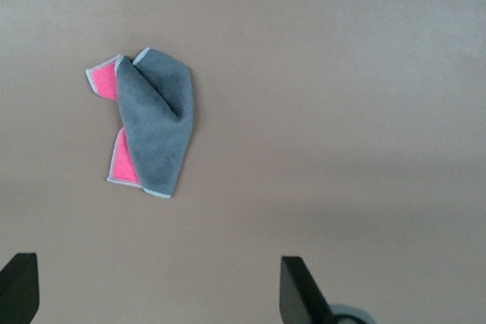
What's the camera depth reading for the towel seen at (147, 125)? 55.8 cm
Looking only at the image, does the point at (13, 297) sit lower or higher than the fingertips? lower
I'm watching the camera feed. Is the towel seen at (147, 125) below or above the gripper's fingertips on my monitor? above
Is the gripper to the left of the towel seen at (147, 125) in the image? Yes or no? no
